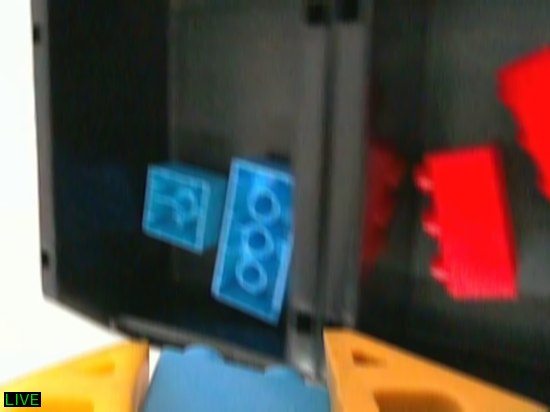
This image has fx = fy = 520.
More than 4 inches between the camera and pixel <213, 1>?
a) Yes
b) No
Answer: a
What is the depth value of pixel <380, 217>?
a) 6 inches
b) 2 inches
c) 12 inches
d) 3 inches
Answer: a
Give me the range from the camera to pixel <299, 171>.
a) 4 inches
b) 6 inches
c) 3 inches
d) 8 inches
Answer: b
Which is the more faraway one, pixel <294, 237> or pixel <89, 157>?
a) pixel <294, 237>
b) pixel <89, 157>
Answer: b
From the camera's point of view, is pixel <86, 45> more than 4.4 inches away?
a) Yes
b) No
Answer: a
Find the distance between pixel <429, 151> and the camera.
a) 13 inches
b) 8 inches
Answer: b
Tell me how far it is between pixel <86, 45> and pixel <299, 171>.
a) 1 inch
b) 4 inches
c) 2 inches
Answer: b
